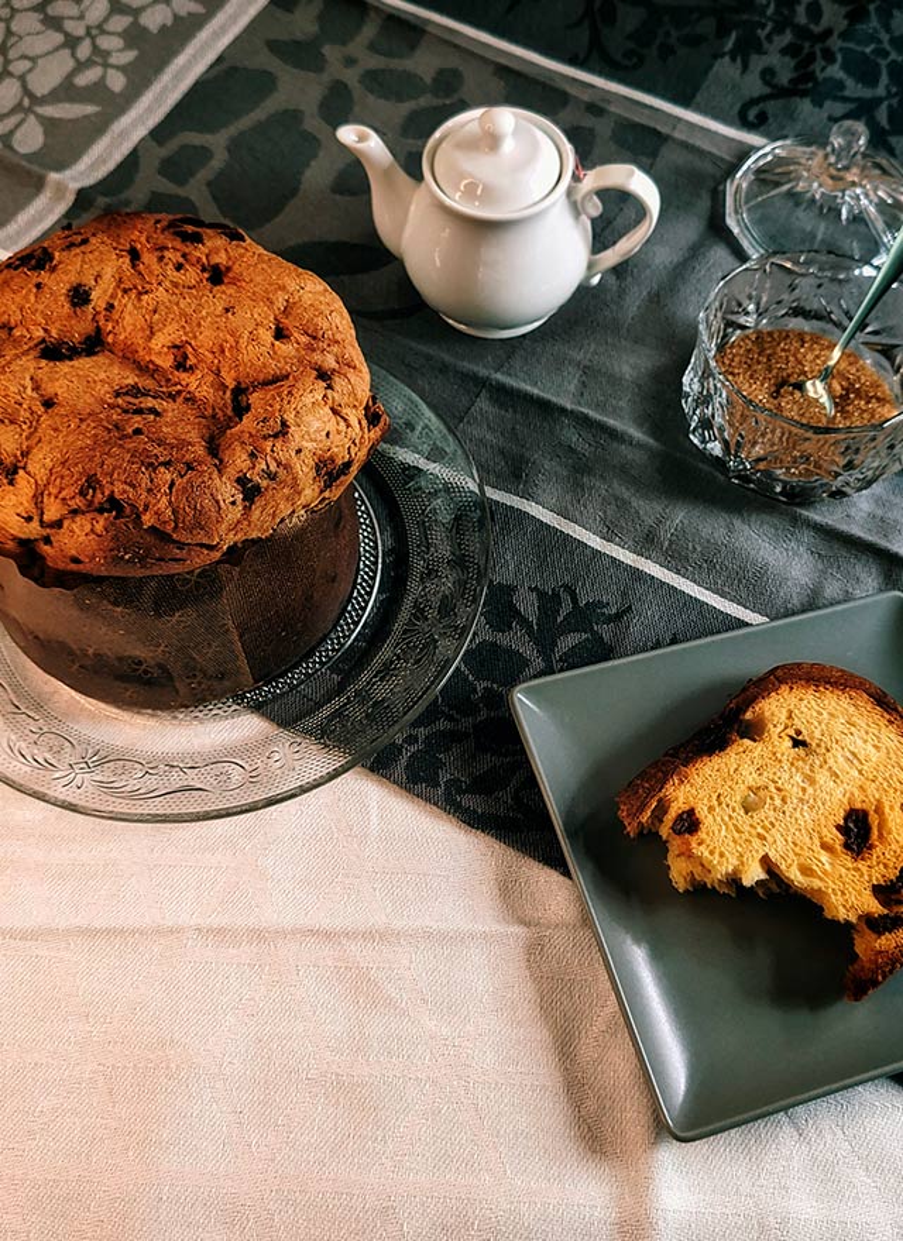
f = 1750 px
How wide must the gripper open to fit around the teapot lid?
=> About 6.8 cm.
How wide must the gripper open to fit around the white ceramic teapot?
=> About 15.0 cm.
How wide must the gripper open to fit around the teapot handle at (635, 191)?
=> About 4.5 cm.
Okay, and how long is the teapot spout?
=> Roughly 7.7 cm.
